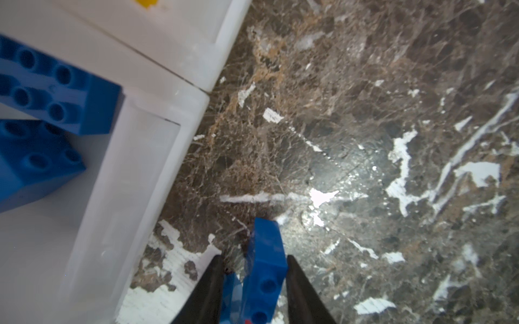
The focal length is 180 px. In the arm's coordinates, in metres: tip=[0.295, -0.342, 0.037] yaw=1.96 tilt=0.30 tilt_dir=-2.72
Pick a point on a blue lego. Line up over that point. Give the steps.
Blue lego: pixel (51, 90)
Where the gripper would land: (254, 264)
Gap right in the picture ≈ -0.095 m
Gap up in the picture ≈ 0.083 m
Picture right, in the arm's axes = (cos(yaw), sin(yaw)) = (cos(1.96), sin(1.96)) = (-0.379, 0.925)
Picture up, in the arm's axes = (-sin(yaw), cos(yaw)) = (-0.925, -0.379)
Move = gap right × picture right + gap up × picture up = -0.095 × (-0.379, 0.925) + 0.083 × (-0.925, -0.379) = (-0.041, -0.119) m
New position = tip + move = (0.295, -0.342) + (-0.041, -0.119) = (0.254, -0.461) m
Distance to move = √((-0.041)² + (-0.119)²) = 0.126 m
Lined up to begin with (within 0.02 m)? 0.126 ≥ 0.02, so no
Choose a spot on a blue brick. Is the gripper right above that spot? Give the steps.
Blue brick: pixel (265, 262)
Where the gripper would land: (254, 264)
Gap right in the picture ≈ 0.005 m
Gap up in the picture ≈ 0.010 m
Picture right, in the arm's axes = (cos(yaw), sin(yaw)) = (cos(1.96), sin(1.96)) = (-0.379, 0.925)
Picture up, in the arm's axes = (-sin(yaw), cos(yaw)) = (-0.925, -0.379)
Move = gap right × picture right + gap up × picture up = 0.005 × (-0.379, 0.925) + 0.010 × (-0.925, -0.379) = (-0.011, 0.001) m
New position = tip + move = (0.295, -0.342) + (-0.011, 0.001) = (0.284, -0.341) m
Distance to move = √((-0.011)² + 0.001²) = 0.011 m
Lined up (within 0.02 m)? 0.011 < 0.02, so yes
